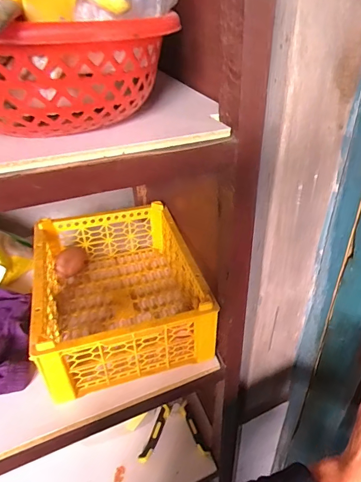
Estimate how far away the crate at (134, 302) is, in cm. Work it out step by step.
Endpoints: (124, 209), (123, 383)
Actual size ≈ 28.3 cm
Size in the image = √((124 - 123)² + (383 - 209)²) = 174 px
Focal length ≈ 360 px
Distance from the camera = focal length · actual size / size in the image = 360 · 28.3 / 174 = 58.6 cm
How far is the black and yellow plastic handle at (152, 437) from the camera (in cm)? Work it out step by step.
Endpoints: (168, 404), (142, 462)
Actual size ≈ 13.7 cm
Size in the image = √((168 - 142)² + (462 - 404)²) = 64 px
Distance from the camera = focal length · actual size / size in the image = 360 · 13.7 / 64 = 77.1 cm
